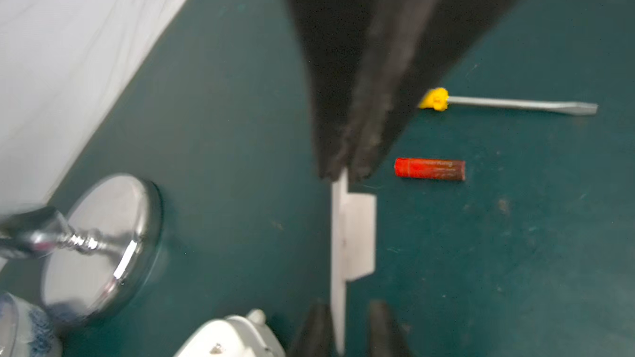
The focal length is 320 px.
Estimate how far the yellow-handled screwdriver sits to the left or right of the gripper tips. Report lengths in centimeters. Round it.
14 centimetres to the right, more or less.

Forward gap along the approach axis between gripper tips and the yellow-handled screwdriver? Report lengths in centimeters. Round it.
Roughly 13 centimetres.

